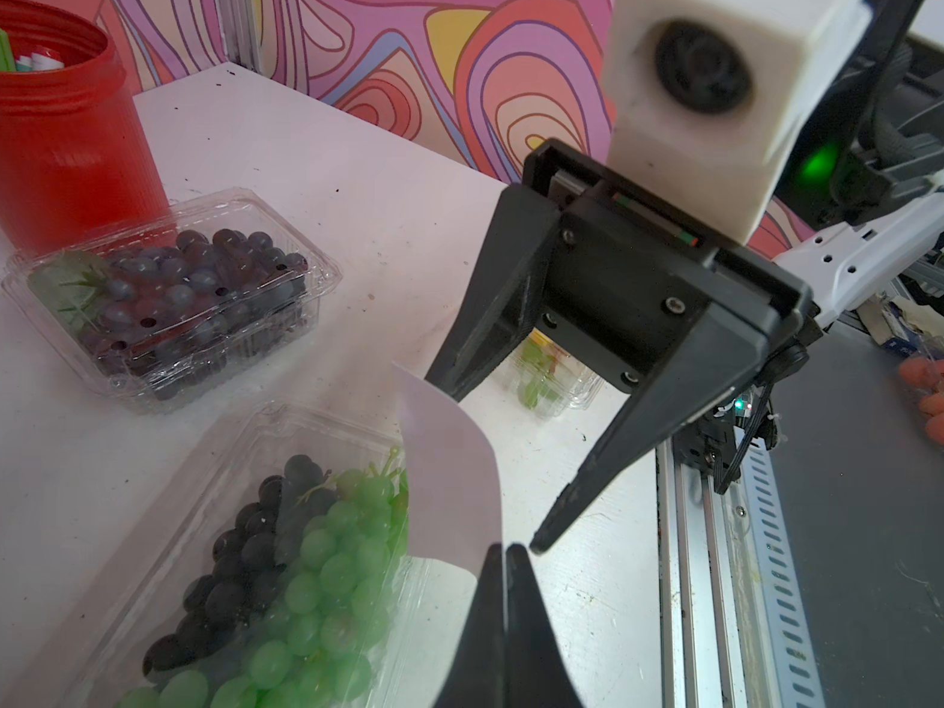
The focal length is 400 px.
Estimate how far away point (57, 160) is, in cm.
27.3
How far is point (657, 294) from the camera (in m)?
0.13
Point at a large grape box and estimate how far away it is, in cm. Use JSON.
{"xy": [163, 304], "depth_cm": 26.8}
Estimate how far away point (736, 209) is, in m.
0.12
